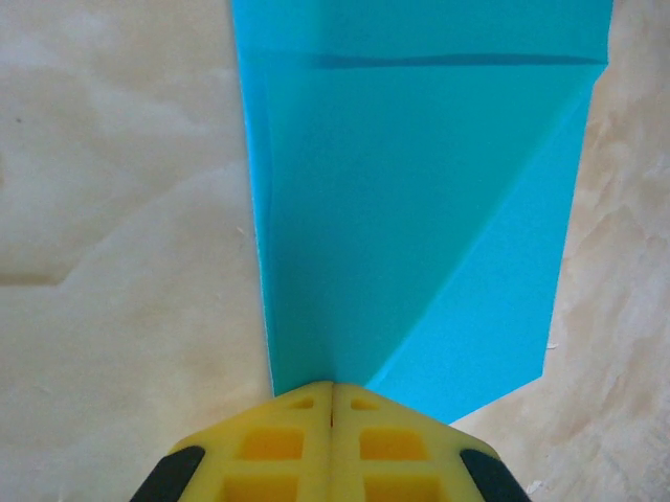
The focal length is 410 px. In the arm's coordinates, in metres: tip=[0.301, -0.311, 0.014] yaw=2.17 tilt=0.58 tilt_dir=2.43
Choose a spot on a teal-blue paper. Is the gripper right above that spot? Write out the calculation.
Teal-blue paper: pixel (415, 128)
Going straight down, the gripper lands at: (329, 402)
Gap right in the picture ≈ 0.018 m
Gap up in the picture ≈ 0.060 m
Picture right, in the arm's axes = (cos(yaw), sin(yaw)) = (cos(2.17), sin(2.17)) = (-0.564, 0.826)
Picture up, in the arm's axes = (-sin(yaw), cos(yaw)) = (-0.826, -0.564)
Move = gap right * picture right + gap up * picture up = 0.018 * (-0.564, 0.826) + 0.060 * (-0.826, -0.564) = (-0.060, -0.019) m
Goal = tip + move = (0.301, -0.311) + (-0.060, -0.019) = (0.241, -0.330) m
Length of the move = sqrt((-0.060)^2 + (-0.019)^2) = 0.063 m
Lined up (within 0.02 m)? 0.063 >= 0.02, so no
